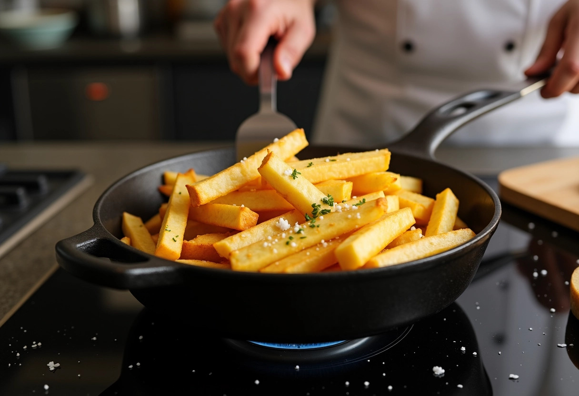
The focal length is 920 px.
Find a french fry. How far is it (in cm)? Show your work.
Pixel: (305, 237)
Endpoints: (232, 265), (385, 203)
Apparent span = sqrt((385 - 232)^2 + (265 - 203)^2) = 165 px
True span ≈ 10.7 cm
Distance from the camera = focal length * true span / apparent span = 920 * 10.7 / 165 = 59.7 cm
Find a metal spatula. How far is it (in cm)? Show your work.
Pixel: (266, 113)
Endpoints: (252, 153), (274, 43)
Apparent span = sqrt((274 - 252)^2 + (153 - 43)^2) = 112 px
True span ≈ 10.1 cm
Distance from the camera = focal length * true span / apparent span = 920 * 10.1 / 112 = 83.0 cm
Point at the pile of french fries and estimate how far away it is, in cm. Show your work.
Pixel: (297, 216)
Endpoints: (124, 219), (457, 210)
Apparent span = sqrt((457 - 124)^2 + (219 - 210)^2) = 333 px
True span ≈ 23.1 cm
Distance from the camera = focal length * true span / apparent span = 920 * 23.1 / 333 = 63.8 cm
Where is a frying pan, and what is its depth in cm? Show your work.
Pixel: (295, 293)
Endpoints: (66, 269), (497, 221)
Apparent span = sqrt((497 - 66)^2 + (269 - 221)^2) = 434 px
True span ≈ 27.0 cm
Distance from the camera = focal length * true span / apparent span = 920 * 27.0 / 434 = 57.2 cm
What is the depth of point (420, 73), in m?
1.110
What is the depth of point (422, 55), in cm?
108.5
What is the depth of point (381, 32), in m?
1.110
